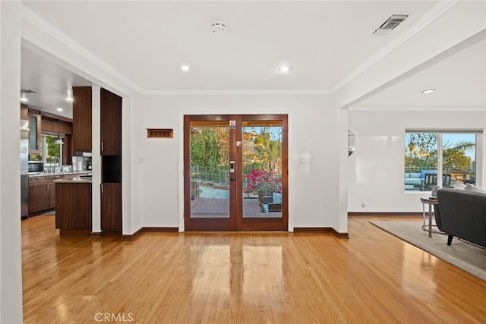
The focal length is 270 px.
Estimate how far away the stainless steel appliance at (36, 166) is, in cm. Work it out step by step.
Endpoints: (28, 166), (43, 166)
True span ≈ 39.9 cm
Span in the image = 43 − 28 = 15 px
Depth = focal length × true span / span in the image = 270 × 39.9 / 15 = 718.2 cm
